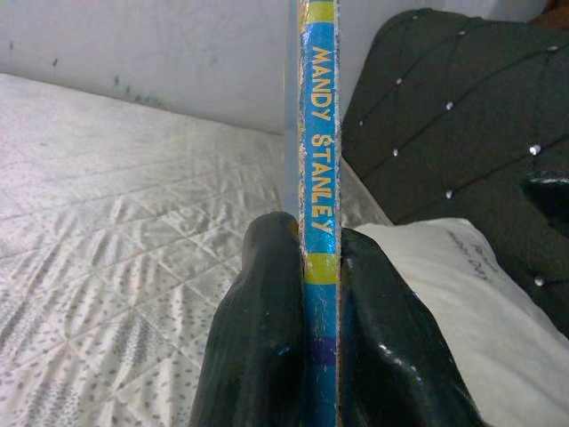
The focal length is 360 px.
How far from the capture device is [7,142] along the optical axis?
2.632 ft

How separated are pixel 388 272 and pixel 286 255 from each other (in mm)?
21

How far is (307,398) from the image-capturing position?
67mm

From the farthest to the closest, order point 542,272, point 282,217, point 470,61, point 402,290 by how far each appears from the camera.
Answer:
point 470,61, point 542,272, point 282,217, point 402,290

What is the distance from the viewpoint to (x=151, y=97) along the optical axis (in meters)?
1.253

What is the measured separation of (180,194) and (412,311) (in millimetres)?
821

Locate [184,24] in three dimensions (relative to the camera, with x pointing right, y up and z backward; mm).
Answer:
(-337, 604, -1159)

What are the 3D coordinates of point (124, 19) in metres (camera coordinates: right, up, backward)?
(-0.512, 0.602, -1.123)

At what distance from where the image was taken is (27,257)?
0.554m

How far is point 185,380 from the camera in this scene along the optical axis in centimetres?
46.7

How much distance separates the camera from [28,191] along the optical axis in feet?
2.244

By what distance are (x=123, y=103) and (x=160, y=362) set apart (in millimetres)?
979

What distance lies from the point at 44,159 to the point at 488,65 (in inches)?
39.51

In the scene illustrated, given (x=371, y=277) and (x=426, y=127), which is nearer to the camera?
(x=371, y=277)

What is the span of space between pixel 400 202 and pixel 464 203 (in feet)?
0.710

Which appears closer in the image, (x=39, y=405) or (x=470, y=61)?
(x=39, y=405)

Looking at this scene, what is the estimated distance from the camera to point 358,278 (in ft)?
0.232

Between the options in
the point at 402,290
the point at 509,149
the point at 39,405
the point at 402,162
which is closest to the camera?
the point at 402,290

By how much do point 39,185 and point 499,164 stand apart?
3.020 feet

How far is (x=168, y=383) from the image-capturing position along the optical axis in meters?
0.457

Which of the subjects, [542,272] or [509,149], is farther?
[509,149]

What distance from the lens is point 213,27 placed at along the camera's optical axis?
1.179 metres

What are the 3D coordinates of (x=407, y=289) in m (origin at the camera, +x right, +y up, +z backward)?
(0.024, -0.015, -0.072)
